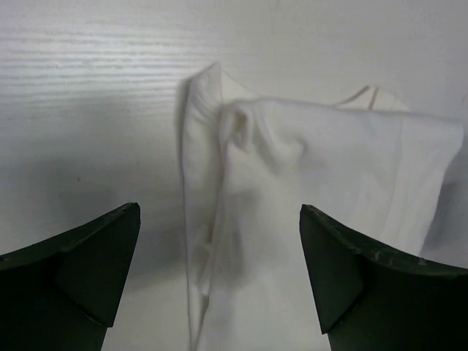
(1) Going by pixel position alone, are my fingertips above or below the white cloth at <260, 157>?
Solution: below
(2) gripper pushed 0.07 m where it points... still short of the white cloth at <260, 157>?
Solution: no
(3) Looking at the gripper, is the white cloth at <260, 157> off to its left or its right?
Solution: right
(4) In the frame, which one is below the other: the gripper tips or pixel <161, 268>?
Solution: pixel <161, 268>
